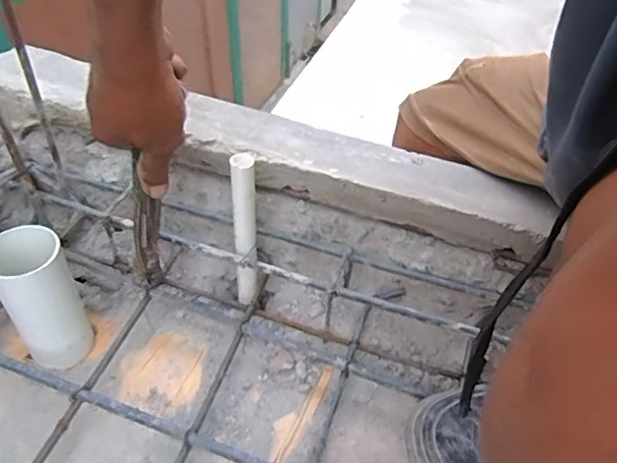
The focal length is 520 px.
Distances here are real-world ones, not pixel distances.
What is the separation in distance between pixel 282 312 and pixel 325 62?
4.928ft

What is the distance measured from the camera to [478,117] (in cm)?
54.2

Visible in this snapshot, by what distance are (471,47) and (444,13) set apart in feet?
0.66

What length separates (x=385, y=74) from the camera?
1.99 m

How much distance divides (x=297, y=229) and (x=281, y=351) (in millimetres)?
132

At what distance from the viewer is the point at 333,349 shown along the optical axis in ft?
1.81

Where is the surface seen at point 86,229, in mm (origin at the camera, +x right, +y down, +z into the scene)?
(-262, -3, 634)

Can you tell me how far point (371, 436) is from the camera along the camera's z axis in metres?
0.50

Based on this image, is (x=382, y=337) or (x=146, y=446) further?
(x=382, y=337)

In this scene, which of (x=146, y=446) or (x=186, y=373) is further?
(x=186, y=373)

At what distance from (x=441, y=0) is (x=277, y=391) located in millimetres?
2100

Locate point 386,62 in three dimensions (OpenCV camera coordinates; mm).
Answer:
(304, -654, 1990)

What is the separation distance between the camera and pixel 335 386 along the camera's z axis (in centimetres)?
53.0

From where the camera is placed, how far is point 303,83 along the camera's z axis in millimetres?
1872

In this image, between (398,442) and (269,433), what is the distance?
5.00 inches

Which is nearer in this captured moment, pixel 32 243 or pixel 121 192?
pixel 32 243

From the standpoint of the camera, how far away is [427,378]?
0.54 m

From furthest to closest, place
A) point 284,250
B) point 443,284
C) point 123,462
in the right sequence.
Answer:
1. point 284,250
2. point 443,284
3. point 123,462

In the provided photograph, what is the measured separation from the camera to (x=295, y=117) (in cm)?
185.2

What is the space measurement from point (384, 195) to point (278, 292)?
187 millimetres

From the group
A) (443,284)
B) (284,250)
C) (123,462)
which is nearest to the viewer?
(123,462)

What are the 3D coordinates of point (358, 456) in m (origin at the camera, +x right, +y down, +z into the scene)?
(0.049, 0.216, 0.489)

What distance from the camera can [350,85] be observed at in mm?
1929
